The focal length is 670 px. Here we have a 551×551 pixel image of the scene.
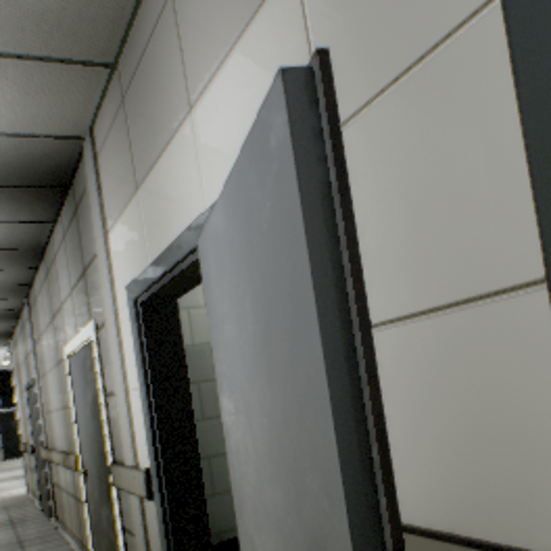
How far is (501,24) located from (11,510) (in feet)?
43.7

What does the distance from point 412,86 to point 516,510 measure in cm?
87

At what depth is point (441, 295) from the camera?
1.34 metres

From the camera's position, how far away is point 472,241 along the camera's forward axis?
1248 mm

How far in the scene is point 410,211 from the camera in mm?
1431

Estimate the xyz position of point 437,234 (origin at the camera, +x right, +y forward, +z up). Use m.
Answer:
(0.34, 1.35, 0.08)

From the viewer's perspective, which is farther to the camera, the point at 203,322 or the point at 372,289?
the point at 203,322

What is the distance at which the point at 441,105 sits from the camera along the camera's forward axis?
4.33 feet

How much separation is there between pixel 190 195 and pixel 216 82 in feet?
1.70

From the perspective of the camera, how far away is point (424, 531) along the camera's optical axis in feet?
4.44

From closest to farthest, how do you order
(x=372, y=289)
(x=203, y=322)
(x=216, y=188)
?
(x=372, y=289) → (x=216, y=188) → (x=203, y=322)

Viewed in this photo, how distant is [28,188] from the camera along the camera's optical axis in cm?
552

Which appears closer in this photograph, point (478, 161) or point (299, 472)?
point (478, 161)

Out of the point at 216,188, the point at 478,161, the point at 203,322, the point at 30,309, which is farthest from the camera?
the point at 30,309

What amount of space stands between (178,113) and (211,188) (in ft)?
1.58

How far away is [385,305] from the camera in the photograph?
1539mm

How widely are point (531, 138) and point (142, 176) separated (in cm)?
266

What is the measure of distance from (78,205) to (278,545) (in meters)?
4.19

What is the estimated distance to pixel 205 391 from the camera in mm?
4498

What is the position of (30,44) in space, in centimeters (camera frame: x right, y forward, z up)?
(-114, 350, 107)

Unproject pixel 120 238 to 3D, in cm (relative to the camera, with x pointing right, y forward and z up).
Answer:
(-89, 413, 19)

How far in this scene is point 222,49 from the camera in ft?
7.82
